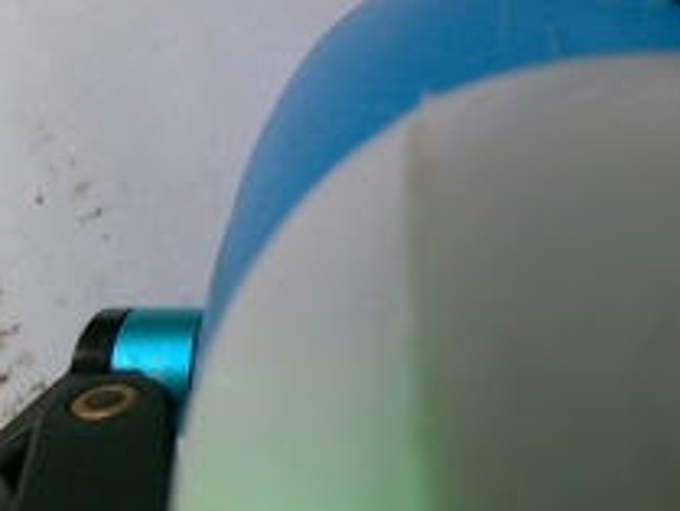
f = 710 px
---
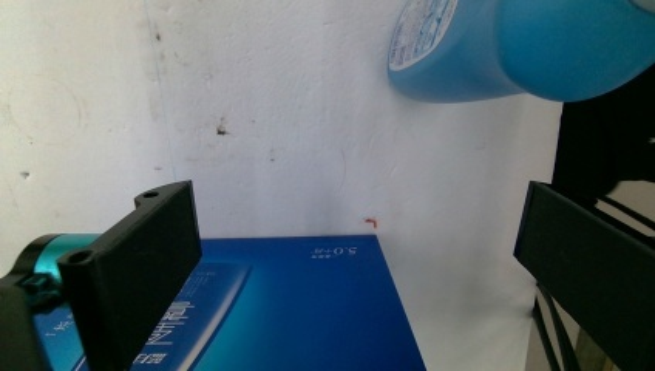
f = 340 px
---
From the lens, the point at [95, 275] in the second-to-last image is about 25.1 cm away.
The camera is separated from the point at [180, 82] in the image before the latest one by 25.7 cm.
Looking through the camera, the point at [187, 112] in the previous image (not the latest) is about 25.6 cm away.
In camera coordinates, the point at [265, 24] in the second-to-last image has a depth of 25.7 cm.
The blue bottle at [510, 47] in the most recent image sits 9.0 cm from the camera.
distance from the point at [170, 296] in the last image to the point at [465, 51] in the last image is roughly 11.8 cm
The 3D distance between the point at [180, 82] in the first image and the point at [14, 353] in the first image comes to 10.8 cm.
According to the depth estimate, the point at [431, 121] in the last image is 25.1 cm from the camera.
